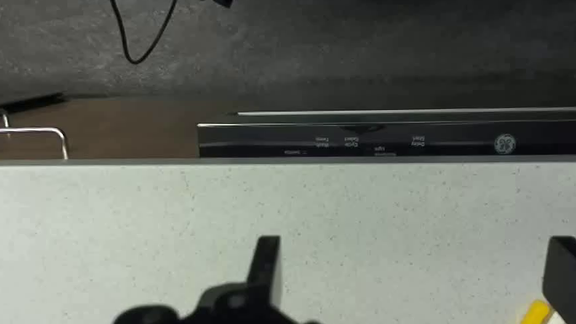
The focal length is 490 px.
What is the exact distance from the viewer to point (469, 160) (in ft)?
1.423

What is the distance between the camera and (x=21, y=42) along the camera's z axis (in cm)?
139.1

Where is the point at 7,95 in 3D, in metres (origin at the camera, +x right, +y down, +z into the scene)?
(-0.785, -0.185, 1.433)

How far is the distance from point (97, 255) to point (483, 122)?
0.413 m

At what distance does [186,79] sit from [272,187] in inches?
37.30

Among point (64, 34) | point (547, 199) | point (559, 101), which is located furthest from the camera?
point (64, 34)

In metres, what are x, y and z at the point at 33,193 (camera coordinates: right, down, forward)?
(-0.253, 0.032, 0.502)

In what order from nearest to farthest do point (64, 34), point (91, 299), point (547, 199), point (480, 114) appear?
point (547, 199), point (480, 114), point (91, 299), point (64, 34)

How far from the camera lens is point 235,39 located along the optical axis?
51.07 inches

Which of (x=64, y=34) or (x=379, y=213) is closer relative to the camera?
(x=379, y=213)

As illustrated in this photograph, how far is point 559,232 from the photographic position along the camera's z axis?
1.416 feet

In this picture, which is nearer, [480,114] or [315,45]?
[480,114]

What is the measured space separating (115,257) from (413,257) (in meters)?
0.301

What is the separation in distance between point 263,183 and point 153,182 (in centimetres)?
10.8

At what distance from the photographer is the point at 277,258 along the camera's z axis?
14.1 centimetres

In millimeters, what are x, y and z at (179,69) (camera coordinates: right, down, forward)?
(-286, -246, 1338)

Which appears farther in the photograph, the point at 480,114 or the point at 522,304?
the point at 480,114

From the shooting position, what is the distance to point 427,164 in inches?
17.15

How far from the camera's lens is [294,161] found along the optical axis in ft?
1.502

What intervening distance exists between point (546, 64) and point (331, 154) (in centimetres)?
93.0

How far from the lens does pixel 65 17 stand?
53.36 inches

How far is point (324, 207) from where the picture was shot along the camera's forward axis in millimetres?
460

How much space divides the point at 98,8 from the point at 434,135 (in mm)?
1127
